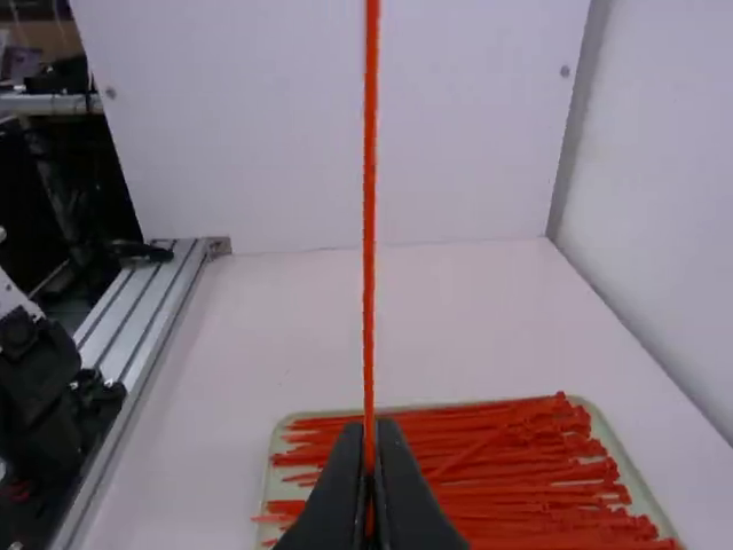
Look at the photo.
Pick the farther one: the white walls at <458, 115> or the metal rail at <138, 321>. Reply in plain English. Answer: Measured from the camera, the farther of the white walls at <458, 115> and the metal rail at <138, 321> is the white walls.
Pick the farther one: the point at <29, 135> or the point at <672, 18>. Reply in plain English. Answer: Measured from the camera, the farther of the point at <29, 135> and the point at <672, 18> is the point at <29, 135>.
Pick the farther one: the point at <50, 207> or the point at <654, 415>. Reply in plain English. Answer: Measured from the camera, the farther of the point at <50, 207> and the point at <654, 415> is the point at <50, 207>.
Pick the farther one: the point at <85, 209> or the point at <151, 61>. Reply in plain English. Answer: Measured from the camera, the farther of the point at <85, 209> and the point at <151, 61> is the point at <85, 209>.
Determine the distance from the metal rail at <138, 321> to the white walls at <458, 115>. Reply in plain English. Answer: In the real scene, the metal rail at <138, 321> and the white walls at <458, 115> are separated by 602 millimetres, point to point.
Range to the point at <664, 112>? Reply in plain English. Answer: The distance from the camera to the point at <664, 112> comes out to 591 millimetres.
If you measured straight from the point at <50, 207> to the point at <654, 415> with a ruler, what would you get? Reply in plain English. Answer: Measured in 3D, the distance from the point at <50, 207> to the point at <654, 415> is 2240 millimetres.
